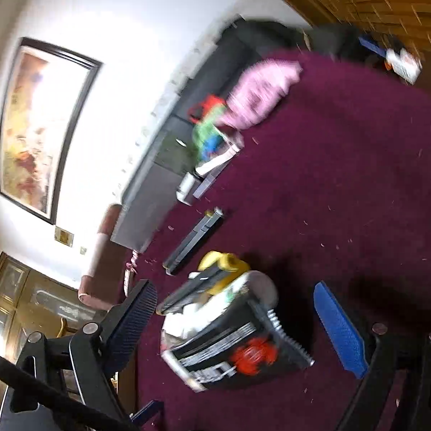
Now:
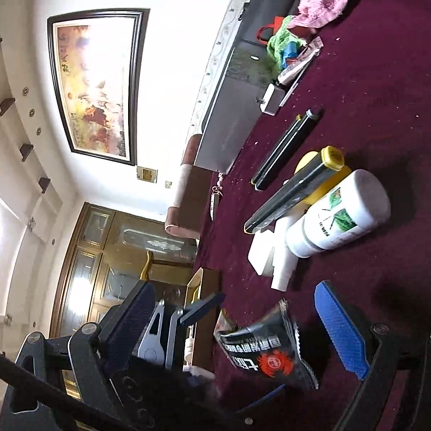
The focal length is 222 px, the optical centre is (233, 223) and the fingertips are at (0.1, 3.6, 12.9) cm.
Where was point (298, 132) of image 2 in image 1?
[208, 228]
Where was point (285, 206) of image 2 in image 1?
[193, 295]
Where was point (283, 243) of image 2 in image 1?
[191, 326]
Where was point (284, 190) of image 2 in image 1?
[193, 281]
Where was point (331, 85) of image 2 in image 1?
[242, 186]
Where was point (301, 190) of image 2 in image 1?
[206, 283]
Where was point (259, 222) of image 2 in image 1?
[171, 306]
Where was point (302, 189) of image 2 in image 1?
[206, 283]
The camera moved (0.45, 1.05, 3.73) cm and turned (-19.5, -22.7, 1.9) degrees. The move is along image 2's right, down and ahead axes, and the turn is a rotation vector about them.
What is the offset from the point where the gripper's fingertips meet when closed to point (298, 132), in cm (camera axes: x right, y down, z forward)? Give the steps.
Same point in image 1: (208, 228)
Lens distortion: too large to triangulate
Estimated depth: about 22.3 cm
Right of the camera: about 7.2 cm
Down from the camera: about -10.1 cm
From the fingertips = (right, down, depth) - fingertips = (7.2, -10.1, 22.3) - (0.1, 3.6, 12.9) = (7.1, -13.7, 9.4) cm
Would the fingertips close on that exact spot? no
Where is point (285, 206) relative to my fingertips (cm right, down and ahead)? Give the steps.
Same point in image 1: (193, 295)
Lens distortion: too large to triangulate
Estimated depth: about 16.2 cm
Right of the camera = (x - centre x) * depth / focal length = (285 - 233) * 16.2 / 222 = 3.8 cm
Down from the camera = (y - centre y) * depth / focal length = (206 - 223) * 16.2 / 222 = -1.2 cm
From the fingertips = (right, down, depth) - fingertips = (3.8, -1.2, 16.2) - (0.1, 3.6, 12.9) = (3.7, -4.8, 3.3) cm
Would the fingertips close on that exact spot? no
